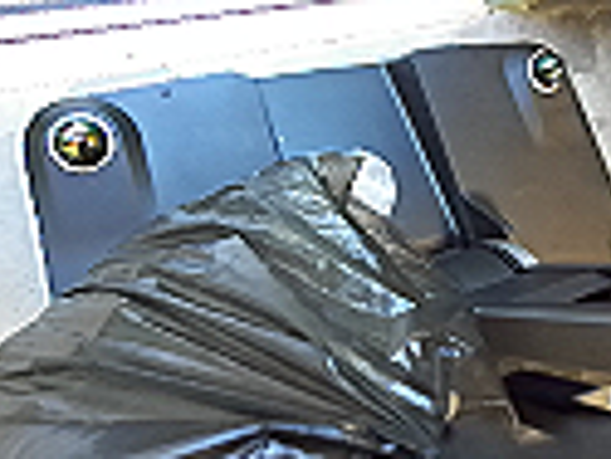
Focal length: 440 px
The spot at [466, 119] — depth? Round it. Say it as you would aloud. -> Fifty-two centimetres.
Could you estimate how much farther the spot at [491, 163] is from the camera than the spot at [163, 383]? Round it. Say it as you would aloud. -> Thirty-eight centimetres.
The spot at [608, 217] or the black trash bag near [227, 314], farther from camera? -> The spot at [608, 217].
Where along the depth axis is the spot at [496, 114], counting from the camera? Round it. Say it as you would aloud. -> Fifty-three centimetres.
